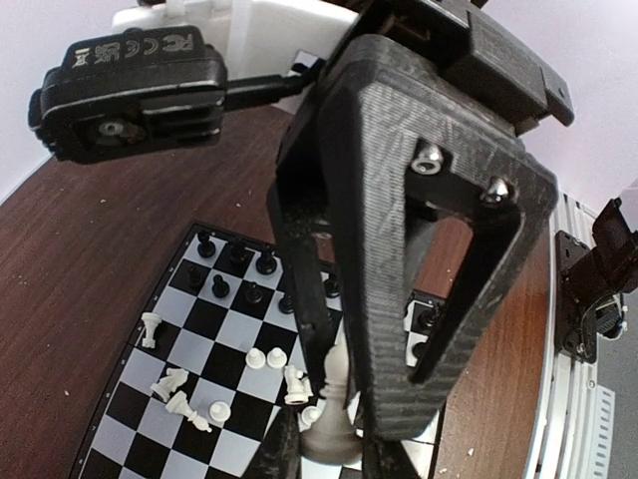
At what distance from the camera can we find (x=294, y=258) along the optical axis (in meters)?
0.111

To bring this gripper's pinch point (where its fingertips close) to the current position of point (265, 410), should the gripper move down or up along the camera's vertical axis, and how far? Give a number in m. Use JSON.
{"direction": "down", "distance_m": 0.071}

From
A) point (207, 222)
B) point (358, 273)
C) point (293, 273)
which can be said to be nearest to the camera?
point (358, 273)

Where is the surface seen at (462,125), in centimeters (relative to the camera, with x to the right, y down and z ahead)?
(2.8, -2.6, 6.4)

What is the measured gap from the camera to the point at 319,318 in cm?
11.0

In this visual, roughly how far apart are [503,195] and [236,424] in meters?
0.238

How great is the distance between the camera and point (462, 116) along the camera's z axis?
0.208 feet

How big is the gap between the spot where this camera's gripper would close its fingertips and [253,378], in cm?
17.3

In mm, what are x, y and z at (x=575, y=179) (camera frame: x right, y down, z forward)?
(432, -122, 470)

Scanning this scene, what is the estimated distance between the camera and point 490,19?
65 millimetres

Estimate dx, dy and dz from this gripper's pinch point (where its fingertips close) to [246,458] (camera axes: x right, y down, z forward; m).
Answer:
(-0.061, 0.102, 0.118)

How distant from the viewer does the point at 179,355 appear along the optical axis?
9.73 inches

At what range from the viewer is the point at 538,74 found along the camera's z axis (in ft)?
0.221

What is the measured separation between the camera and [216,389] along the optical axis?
23.7 centimetres

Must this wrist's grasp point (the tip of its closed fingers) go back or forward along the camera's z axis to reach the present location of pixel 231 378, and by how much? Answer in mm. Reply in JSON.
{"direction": "forward", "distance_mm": 151}

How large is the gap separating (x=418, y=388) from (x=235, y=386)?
0.208 metres

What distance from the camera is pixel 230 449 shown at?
0.213 metres

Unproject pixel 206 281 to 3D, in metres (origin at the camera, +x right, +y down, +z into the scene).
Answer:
(-0.109, 0.030, 0.289)

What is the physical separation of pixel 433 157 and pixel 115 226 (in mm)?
368

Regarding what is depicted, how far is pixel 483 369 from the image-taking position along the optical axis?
29.5cm

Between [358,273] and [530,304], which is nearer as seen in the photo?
[358,273]

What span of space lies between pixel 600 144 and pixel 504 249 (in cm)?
55.0

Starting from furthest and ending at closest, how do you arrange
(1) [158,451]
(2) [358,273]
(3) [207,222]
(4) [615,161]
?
(4) [615,161] > (3) [207,222] > (1) [158,451] > (2) [358,273]

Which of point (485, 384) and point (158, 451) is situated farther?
point (485, 384)

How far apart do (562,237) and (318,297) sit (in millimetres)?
461

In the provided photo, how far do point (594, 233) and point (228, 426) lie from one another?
0.417 meters

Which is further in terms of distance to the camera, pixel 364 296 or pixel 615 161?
pixel 615 161
